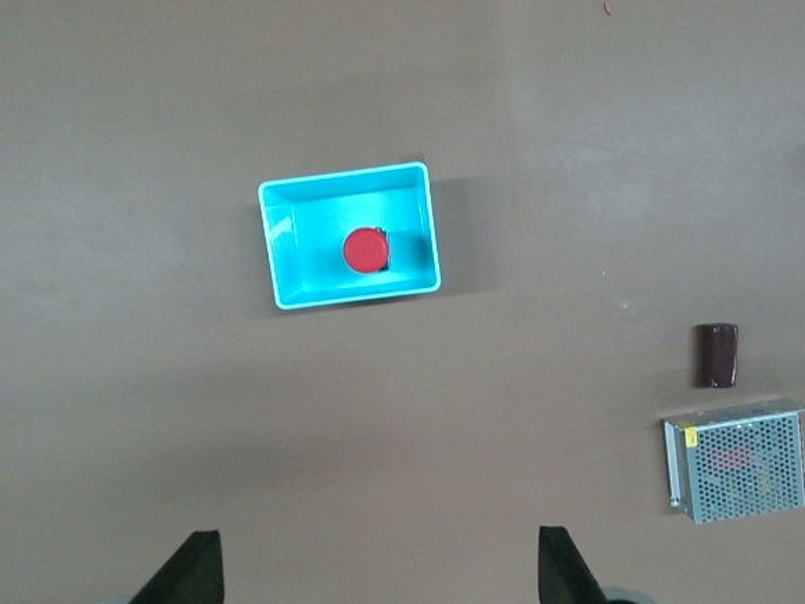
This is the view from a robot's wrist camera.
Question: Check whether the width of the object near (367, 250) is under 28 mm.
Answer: no

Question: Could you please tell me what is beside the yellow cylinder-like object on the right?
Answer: It's dark brown, not yellow; a perforated metal case.

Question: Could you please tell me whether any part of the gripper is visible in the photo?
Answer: Yes, two dark gripper fingers show at the bottom edge.

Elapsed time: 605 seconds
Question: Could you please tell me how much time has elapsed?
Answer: The elapsed time is 605 seconds.

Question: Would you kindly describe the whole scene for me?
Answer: The camera looks down on a plain brownish-grey surface with a few objects spread across it. A bright blue tray holds an item with a round red top, while a dark brown cylinder-like object and a perforated metal case sit to the right. Two black gripper fingers reach in from the bottom.

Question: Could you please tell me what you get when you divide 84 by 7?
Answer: It's 12.

